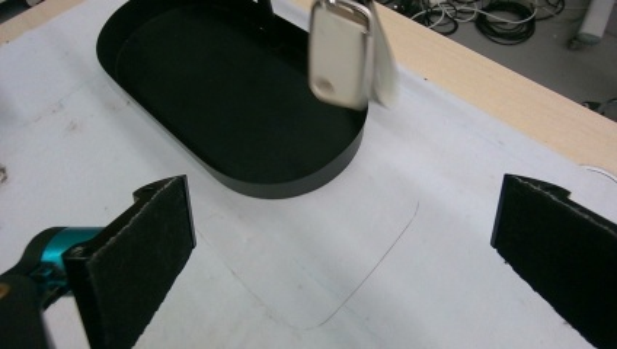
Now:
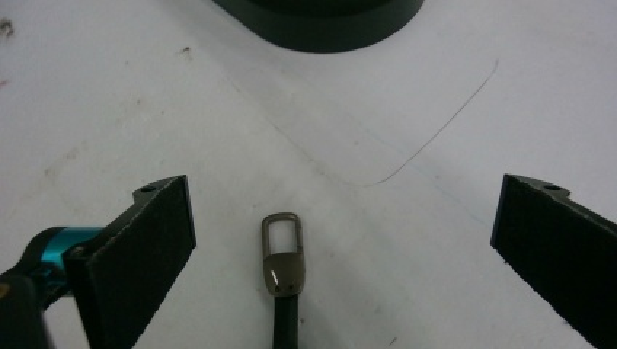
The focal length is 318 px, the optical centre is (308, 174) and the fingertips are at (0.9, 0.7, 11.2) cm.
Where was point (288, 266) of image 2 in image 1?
out of view
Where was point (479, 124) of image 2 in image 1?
[403, 266]
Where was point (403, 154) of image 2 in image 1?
[339, 297]
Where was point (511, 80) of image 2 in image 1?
[429, 222]
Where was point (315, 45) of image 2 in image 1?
[267, 192]
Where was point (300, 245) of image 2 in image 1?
out of view
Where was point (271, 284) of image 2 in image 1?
out of view
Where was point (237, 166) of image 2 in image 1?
[199, 312]
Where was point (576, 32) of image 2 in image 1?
[481, 177]
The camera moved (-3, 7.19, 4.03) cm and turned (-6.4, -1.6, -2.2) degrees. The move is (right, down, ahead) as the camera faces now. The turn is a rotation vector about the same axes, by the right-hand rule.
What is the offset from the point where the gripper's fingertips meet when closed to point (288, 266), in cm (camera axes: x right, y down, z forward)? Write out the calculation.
Match in image 1: out of view, so can't triangulate
Depth ~ 15.7 cm
Right of the camera = (x - centre x) * depth / focal length = (288 - 308) * 15.7 / 318 = -1.0 cm
Down from the camera = (y - centre y) * depth / focal length = (266 - 174) * 15.7 / 318 = 4.5 cm
From the fingertips = (right, down, depth) - fingertips = (-1.0, 4.5, 15.7) - (0.9, 0.7, 11.2) = (-1.9, 3.8, 4.5) cm
Between the fingers? no
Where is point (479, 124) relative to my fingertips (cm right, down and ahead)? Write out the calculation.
Match in image 1: (403, 266)
Lens distortion: small
Corrected for the turn = (403, 266) rotated by (6.4, 1.6, 2.2) degrees = (407, 233)
Disparity in y = 233 - 124 = 109 px
Pixels from centre = 233 - 174 = 59 px
Depth = (focal length * move down - pixels from centre * move ahead) / disparity = (318 * 7.19 - 59 * 4.03) / 109 = (2286.42 - 237.77) / 109 = 2048.65 / 109 = 18.8 cm
Right of the camera = (x - centre x) * depth / focal length = (479 - 308) * 18.8 / 318 = 10.1 cm
Down from the camera = (y - centre y) * depth / focal length = (124 - 174) * 18.8 / 318 = -3.0 cm
From the fingertips = (right, down, depth) - fingertips = (10.1, -3.0, 18.8) - (0.9, 0.7, 11.2) = (9.2, -3.7, 7.6) cm
Between the fingers? no
